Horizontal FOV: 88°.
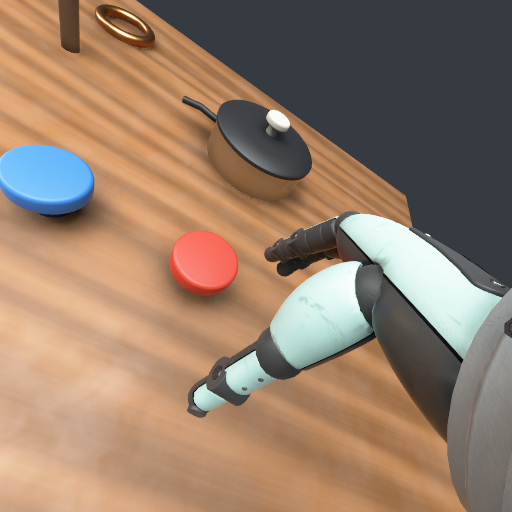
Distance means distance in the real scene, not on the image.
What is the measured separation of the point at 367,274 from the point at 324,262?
33.4 centimetres

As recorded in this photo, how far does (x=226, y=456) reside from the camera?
0.215 meters

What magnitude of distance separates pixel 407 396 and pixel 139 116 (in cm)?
52.1

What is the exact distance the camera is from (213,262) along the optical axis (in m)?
0.253

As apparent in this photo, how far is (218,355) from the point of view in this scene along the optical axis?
0.830 feet

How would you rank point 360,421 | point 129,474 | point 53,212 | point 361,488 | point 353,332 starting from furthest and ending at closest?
point 360,421
point 361,488
point 53,212
point 129,474
point 353,332

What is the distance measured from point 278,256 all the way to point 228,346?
13.5 centimetres

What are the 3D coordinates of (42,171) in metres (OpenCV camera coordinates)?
(-0.176, -0.070, 0.219)

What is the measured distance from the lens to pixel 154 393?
213 mm

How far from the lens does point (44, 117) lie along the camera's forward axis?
29.6cm

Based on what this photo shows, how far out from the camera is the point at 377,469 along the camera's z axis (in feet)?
0.889

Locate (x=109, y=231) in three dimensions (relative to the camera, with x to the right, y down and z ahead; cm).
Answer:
(-14.6, -2.4, 26.4)

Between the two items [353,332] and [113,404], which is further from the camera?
[113,404]

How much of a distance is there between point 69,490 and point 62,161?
0.245 m

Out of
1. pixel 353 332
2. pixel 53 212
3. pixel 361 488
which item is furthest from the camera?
pixel 361 488

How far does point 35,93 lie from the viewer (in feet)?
1.007

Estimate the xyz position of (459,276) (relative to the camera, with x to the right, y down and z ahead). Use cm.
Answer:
(4.6, 0.5, 6.0)

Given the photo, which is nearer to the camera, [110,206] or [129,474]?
[129,474]

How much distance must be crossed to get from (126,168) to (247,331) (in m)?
0.236

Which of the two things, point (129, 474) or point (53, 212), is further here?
point (53, 212)

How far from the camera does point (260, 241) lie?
359 mm

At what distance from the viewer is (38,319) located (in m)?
0.202

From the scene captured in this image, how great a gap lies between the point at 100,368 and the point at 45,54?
0.408m
